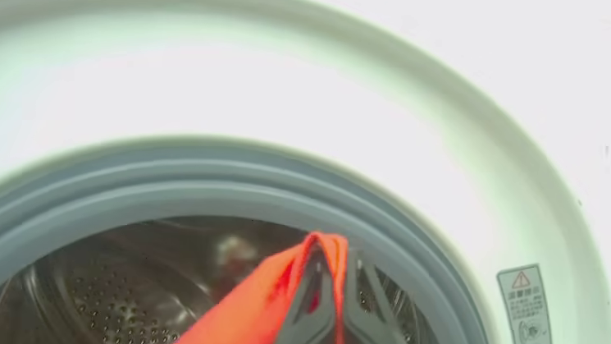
**Compare the spot at column 180, row 120 with the spot at column 581, row 300: which one is closer to the camera?**
the spot at column 180, row 120

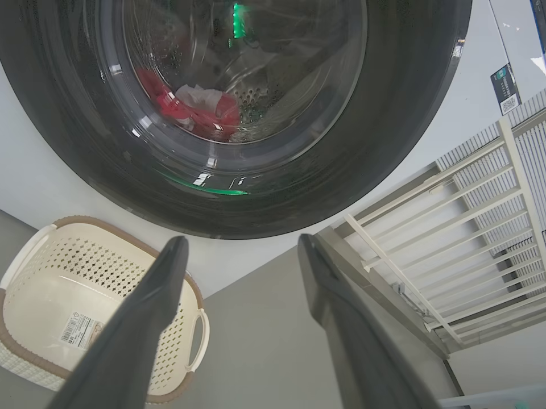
**Compare the spot at column 223, row 362 with the spot at column 496, row 172: which one is closer to the camera?**
the spot at column 223, row 362

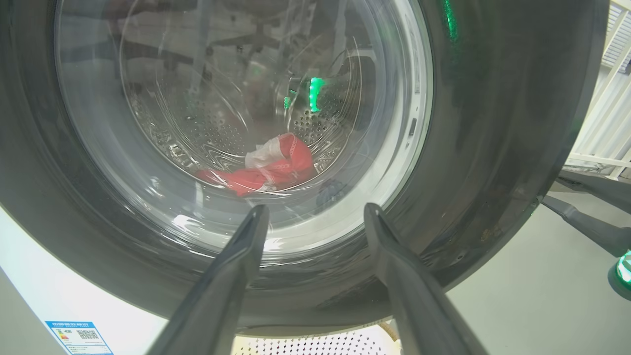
**Compare the spot at column 68, row 318 with the spot at column 558, row 267: which one is closer to the camera?**
the spot at column 68, row 318

